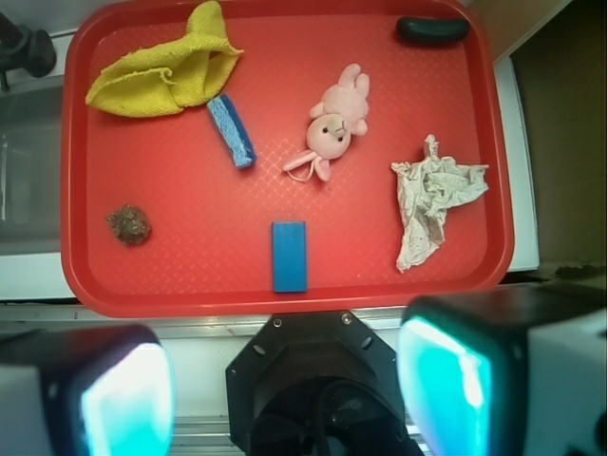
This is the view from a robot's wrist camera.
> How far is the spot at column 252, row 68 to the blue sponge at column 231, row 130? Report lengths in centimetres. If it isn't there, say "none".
7.2 cm.
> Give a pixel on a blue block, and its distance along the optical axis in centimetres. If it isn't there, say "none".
column 288, row 256, 26.8 cm
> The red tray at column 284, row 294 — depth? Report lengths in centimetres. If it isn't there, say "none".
27.2 cm.
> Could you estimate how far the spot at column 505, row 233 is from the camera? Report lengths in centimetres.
26.9 cm.
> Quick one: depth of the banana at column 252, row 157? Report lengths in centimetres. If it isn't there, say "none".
none
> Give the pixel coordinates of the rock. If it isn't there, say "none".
column 128, row 223
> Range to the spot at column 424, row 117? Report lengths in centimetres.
28.7 cm.
